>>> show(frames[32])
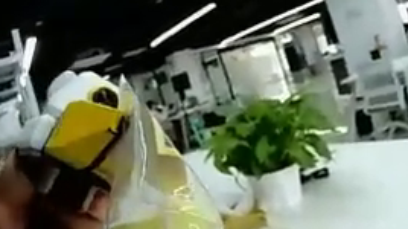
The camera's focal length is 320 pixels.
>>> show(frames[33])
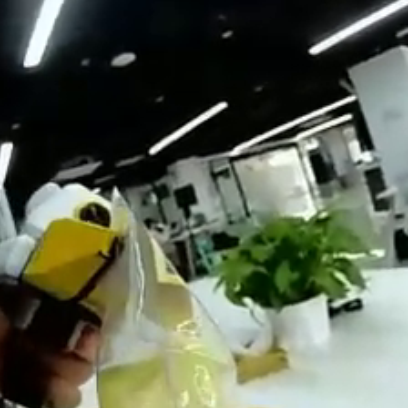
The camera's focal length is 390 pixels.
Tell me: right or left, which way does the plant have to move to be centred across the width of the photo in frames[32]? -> left
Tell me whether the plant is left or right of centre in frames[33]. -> right
